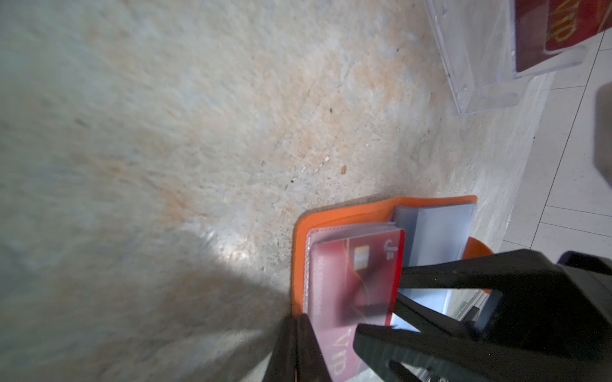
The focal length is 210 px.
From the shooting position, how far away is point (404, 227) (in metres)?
0.12

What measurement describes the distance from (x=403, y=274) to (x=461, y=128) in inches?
5.41

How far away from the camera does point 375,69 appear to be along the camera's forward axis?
0.10 meters

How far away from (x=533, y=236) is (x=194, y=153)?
76.4 cm

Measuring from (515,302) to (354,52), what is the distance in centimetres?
12.8

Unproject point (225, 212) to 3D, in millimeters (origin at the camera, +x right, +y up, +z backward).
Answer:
(-22, -3, -66)

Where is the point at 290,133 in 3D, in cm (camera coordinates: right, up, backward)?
(-0.2, 2.3, -7.5)

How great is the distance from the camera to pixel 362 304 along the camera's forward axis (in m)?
0.11

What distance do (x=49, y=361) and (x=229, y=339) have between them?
4.5 cm

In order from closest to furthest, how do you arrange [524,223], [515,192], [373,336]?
[373,336] < [515,192] < [524,223]

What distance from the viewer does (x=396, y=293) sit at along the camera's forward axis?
0.384ft

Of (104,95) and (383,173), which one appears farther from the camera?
(383,173)

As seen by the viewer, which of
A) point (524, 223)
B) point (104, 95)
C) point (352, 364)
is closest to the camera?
point (104, 95)

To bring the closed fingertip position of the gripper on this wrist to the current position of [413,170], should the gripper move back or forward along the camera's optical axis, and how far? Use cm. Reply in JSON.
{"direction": "forward", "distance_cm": 4.6}

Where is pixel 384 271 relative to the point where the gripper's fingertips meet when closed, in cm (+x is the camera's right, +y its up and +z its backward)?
(4.7, 1.8, -1.5)

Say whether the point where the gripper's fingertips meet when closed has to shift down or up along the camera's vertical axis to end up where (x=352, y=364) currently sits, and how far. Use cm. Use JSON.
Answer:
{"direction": "down", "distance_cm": 3.0}

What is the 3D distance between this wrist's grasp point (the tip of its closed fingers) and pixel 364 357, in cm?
3.6

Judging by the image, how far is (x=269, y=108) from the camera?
6.8 cm

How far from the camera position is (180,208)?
0.191ft

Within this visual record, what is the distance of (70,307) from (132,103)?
1.80 inches

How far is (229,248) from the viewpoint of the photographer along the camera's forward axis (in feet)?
0.23

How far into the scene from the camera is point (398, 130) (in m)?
0.12

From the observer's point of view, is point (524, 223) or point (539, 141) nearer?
point (539, 141)

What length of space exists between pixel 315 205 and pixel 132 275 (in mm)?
63

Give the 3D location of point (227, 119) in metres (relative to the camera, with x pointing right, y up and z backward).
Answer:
(-0.019, 0.023, -0.061)

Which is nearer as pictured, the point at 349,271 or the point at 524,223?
the point at 349,271

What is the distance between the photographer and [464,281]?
0.10 meters
